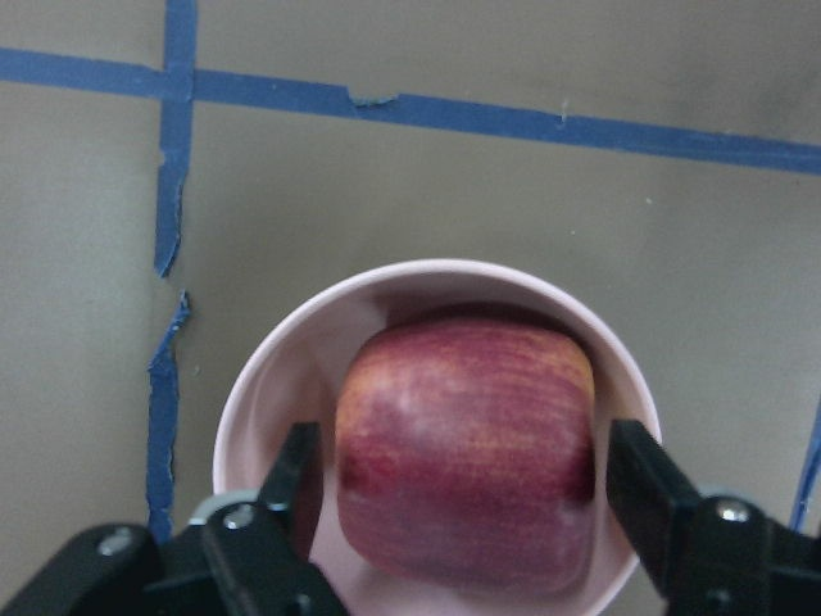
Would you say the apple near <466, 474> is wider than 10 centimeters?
nope
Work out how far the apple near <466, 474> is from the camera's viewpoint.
13.9 centimeters
